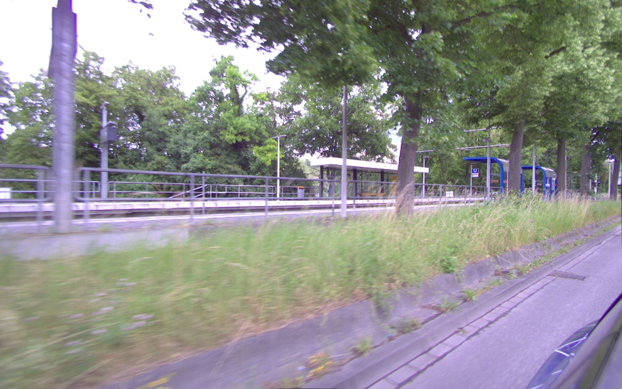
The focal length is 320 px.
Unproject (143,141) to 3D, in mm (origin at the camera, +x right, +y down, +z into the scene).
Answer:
(-11749, -3445, 23178)

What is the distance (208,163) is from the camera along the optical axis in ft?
76.3

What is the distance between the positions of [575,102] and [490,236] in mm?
9430

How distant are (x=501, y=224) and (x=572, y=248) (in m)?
2.63

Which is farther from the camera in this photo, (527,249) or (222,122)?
(222,122)

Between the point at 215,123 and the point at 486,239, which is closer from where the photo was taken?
the point at 486,239

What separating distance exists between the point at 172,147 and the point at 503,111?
20296 millimetres

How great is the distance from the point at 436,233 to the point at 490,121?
37.2ft

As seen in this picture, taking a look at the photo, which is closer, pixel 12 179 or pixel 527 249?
pixel 527 249

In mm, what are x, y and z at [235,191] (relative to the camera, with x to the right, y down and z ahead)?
(-5221, 21, 23506)

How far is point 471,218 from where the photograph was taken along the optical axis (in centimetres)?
707

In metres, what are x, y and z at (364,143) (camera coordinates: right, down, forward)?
(5.13, -4.01, 28.54)

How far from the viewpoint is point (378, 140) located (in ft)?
91.2

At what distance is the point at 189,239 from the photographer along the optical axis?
5.08 m

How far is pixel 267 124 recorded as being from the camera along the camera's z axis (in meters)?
29.8

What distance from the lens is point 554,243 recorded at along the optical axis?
812 cm

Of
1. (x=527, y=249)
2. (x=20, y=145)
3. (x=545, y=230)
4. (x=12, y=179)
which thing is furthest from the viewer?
(x=20, y=145)

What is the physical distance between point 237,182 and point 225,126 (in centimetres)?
422

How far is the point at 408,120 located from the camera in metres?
7.62

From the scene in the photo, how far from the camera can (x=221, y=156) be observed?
23548 mm

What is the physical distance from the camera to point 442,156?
122 ft

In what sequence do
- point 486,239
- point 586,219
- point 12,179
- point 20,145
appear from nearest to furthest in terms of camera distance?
point 486,239, point 586,219, point 12,179, point 20,145

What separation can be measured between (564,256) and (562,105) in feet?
26.6
